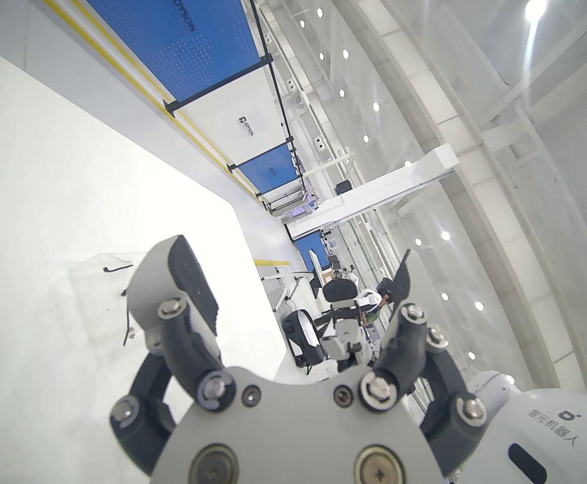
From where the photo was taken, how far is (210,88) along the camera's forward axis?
2150 mm

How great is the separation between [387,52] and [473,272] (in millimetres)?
5993

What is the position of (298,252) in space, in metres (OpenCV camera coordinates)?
(0.016, 0.291, 6.359)

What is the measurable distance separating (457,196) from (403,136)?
212.0 cm

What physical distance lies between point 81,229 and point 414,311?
371 millimetres

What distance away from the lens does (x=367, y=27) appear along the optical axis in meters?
5.406

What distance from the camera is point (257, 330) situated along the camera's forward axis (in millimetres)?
621

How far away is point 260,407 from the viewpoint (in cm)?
6.4

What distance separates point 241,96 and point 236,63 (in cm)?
41.3

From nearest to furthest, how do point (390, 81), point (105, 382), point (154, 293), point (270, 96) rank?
point (154, 293) → point (105, 382) → point (270, 96) → point (390, 81)

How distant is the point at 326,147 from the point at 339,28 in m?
3.280

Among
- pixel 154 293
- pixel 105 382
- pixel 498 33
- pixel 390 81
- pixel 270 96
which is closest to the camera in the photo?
pixel 154 293

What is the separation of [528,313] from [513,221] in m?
2.136

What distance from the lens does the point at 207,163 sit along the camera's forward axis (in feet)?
9.184

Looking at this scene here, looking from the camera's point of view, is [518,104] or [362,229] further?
[362,229]

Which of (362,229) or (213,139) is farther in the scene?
(362,229)

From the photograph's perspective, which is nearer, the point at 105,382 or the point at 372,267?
the point at 105,382

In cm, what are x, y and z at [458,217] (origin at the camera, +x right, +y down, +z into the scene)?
(403.5, -62.3, 542.0)

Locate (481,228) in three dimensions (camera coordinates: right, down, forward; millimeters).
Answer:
(4315, -333, 5012)

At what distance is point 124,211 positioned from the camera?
0.344m

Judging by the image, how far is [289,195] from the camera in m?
5.525

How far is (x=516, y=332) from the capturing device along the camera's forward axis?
476.1 cm

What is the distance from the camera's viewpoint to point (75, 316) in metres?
0.224
